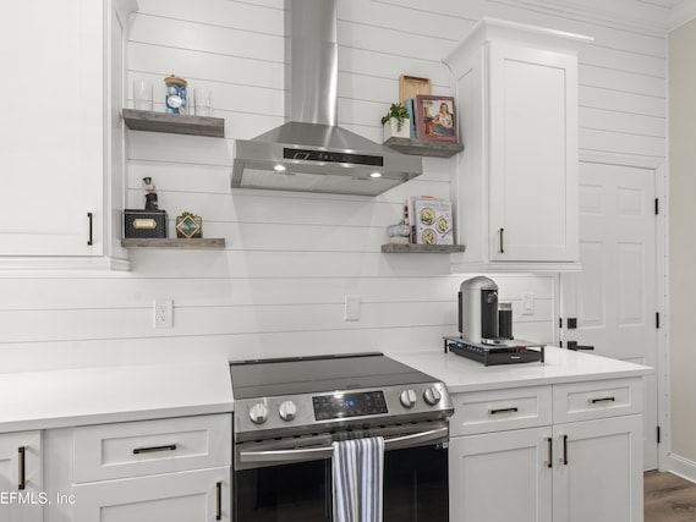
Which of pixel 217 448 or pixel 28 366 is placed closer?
pixel 217 448

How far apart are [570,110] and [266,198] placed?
1.69 m

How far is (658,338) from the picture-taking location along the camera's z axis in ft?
10.3

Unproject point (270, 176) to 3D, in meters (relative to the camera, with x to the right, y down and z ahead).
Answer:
(-0.35, -0.38, 1.99)

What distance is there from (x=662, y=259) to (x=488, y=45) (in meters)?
2.04

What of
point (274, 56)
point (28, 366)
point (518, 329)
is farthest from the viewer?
point (518, 329)

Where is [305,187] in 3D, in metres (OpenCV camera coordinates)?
(-0.22, -0.37, 2.21)

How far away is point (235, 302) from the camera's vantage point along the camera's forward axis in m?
2.18

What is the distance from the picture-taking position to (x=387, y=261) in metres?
2.46

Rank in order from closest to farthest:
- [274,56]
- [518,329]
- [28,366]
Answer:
[28,366]
[274,56]
[518,329]

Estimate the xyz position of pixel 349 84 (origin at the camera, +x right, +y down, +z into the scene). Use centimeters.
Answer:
(0, -96, 240)

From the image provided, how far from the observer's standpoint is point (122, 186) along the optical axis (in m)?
1.96

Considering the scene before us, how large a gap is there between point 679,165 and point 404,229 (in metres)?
2.14

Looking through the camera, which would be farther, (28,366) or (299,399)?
(28,366)

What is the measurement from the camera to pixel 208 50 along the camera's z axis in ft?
7.08

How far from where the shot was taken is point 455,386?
5.89ft

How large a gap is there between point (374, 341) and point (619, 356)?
179 centimetres

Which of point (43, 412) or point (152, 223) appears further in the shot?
point (152, 223)

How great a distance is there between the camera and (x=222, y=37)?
2180mm

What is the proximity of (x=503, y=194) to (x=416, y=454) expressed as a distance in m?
1.33

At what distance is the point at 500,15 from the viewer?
272 centimetres

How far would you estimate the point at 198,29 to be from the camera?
7.03 ft

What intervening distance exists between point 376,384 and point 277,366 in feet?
1.82
